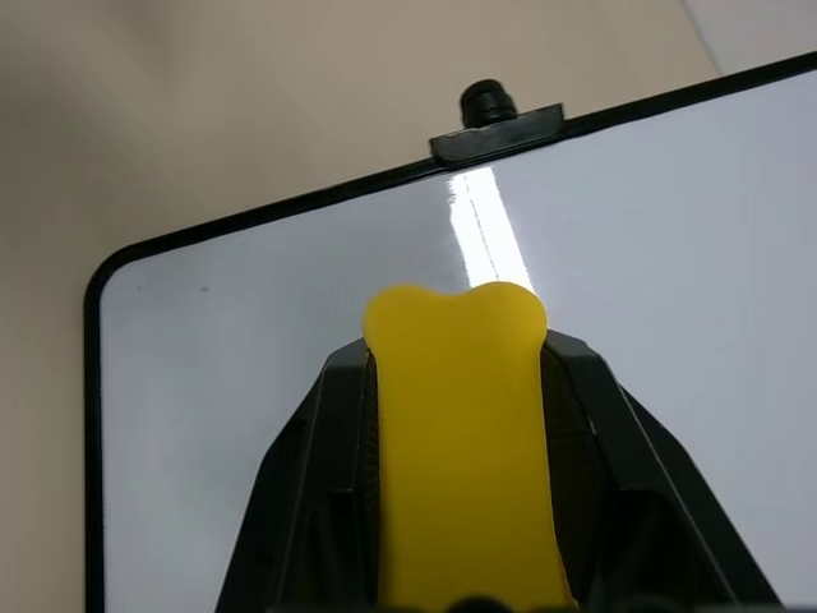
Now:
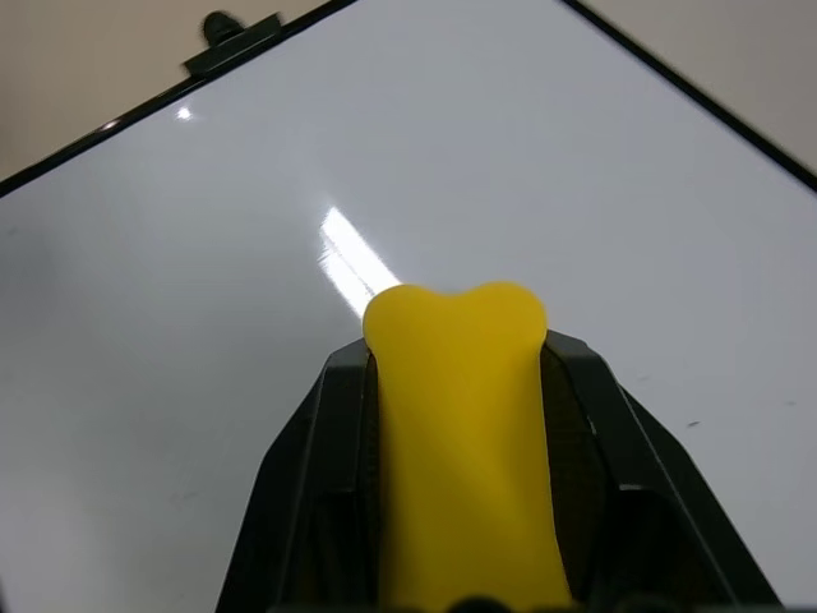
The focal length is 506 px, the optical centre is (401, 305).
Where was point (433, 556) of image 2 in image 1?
moved
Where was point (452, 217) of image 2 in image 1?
hidden
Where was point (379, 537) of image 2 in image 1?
on the gripper
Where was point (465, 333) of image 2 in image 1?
moved
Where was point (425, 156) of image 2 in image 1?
[666, 388]
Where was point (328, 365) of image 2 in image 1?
on the gripper
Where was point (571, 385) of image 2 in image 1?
on the gripper
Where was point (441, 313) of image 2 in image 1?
moved
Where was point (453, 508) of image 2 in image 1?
moved
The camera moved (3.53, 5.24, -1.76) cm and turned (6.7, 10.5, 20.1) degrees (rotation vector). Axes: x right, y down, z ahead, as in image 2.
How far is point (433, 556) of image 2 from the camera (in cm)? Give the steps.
In image 1: it moved, so can't triangulate
Depth ≈ 7.5 cm
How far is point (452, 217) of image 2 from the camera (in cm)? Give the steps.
In image 1: hidden, so can't triangulate
Depth ≈ 12.5 cm
